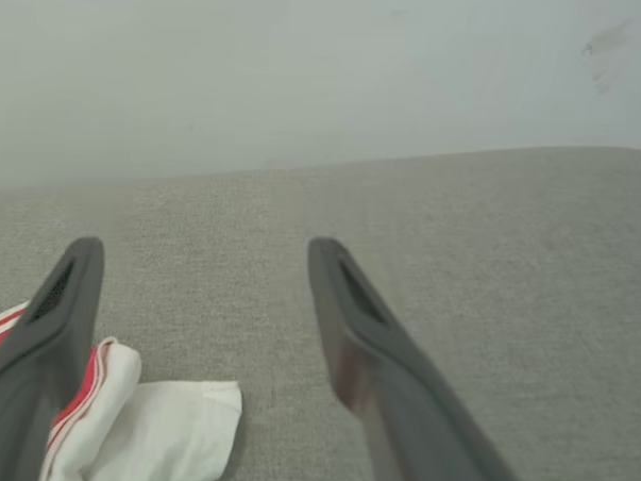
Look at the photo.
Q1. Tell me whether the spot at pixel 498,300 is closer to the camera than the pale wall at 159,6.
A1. Yes.

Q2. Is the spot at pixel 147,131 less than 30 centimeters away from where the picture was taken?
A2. No.

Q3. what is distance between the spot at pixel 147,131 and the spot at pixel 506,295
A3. The distance is about 448 millimeters.

